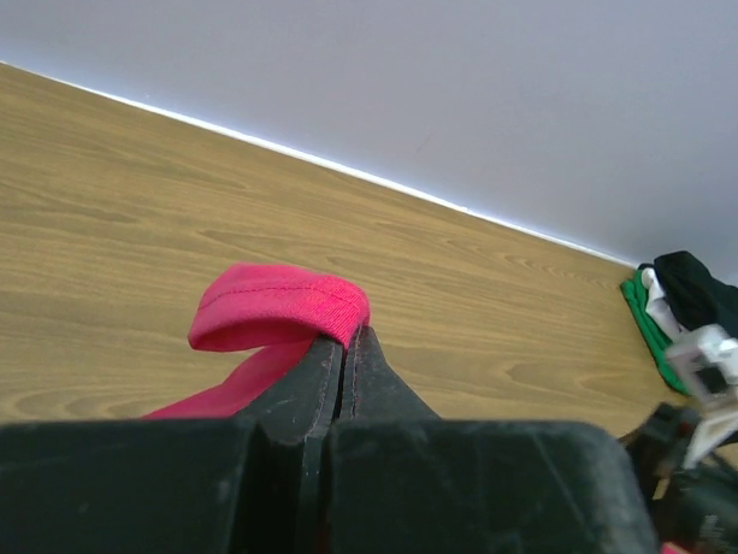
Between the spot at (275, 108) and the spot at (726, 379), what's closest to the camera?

the spot at (726, 379)

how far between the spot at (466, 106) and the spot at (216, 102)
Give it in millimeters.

270 millimeters

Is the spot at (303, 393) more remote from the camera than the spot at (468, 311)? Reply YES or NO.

NO

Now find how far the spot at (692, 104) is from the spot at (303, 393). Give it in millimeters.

642 millimeters

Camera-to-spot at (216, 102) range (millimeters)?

491 millimeters

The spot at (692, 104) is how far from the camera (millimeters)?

547 millimeters

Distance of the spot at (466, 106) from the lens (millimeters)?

522 millimeters

